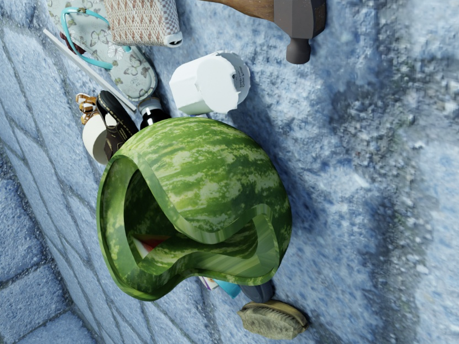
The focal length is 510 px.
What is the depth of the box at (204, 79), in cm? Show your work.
Endpoints: (169, 83), (250, 83)
True span ≈ 10.5 cm
Span in pixels = 250 - 169 = 81 px
Depth = focal length * true span / span in pixels = 510 * 10.5 / 81 = 66.1 cm
